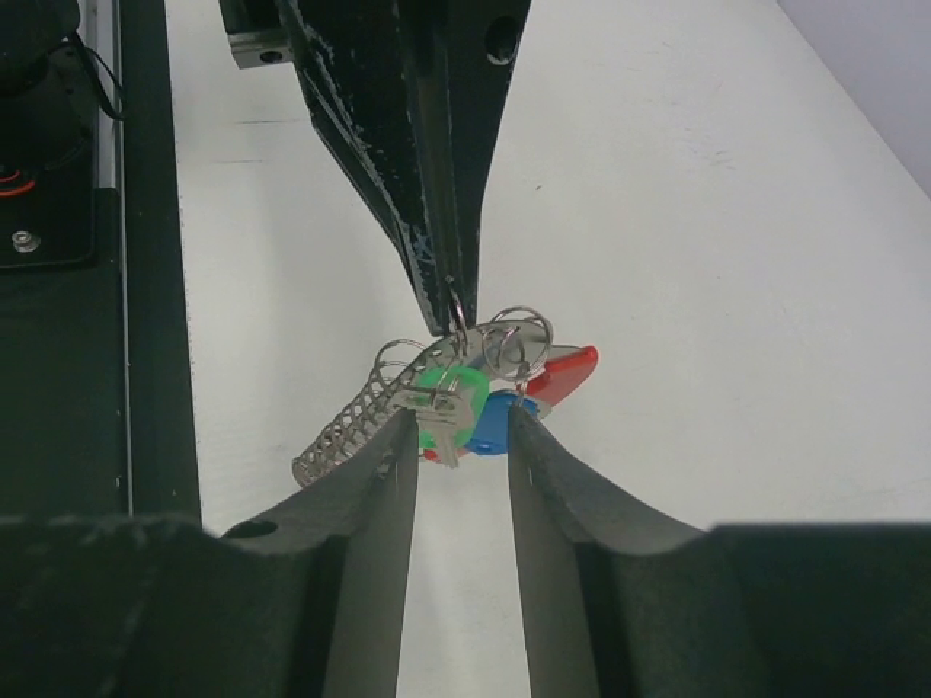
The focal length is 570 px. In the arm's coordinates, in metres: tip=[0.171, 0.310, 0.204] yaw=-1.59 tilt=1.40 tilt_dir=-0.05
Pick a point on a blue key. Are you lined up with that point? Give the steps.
Blue key: pixel (496, 406)
Going straight down, the gripper lands at: (393, 555)
Offset right in the picture ~ 0.017 m
Offset up in the picture ~ 0.019 m
Picture right, in the arm's axes = (cos(yaw), sin(yaw)) = (cos(-1.59), sin(-1.59)) = (-0.019, -1.000)
Picture up, in the arm's axes = (-sin(yaw), cos(yaw)) = (1.000, -0.019)
Move = offset right * picture right + offset up * picture up = 0.017 * (-0.019, -1.000) + 0.019 * (1.000, -0.019) = (0.019, -0.017) m
Goal = tip + move = (0.171, 0.310) + (0.019, -0.017) = (0.190, 0.293) m
Distance to move = sqrt(0.019**2 + (-0.017)**2) = 0.025 m
Lined up (within 0.02 m)? 0.025 >= 0.02, so no
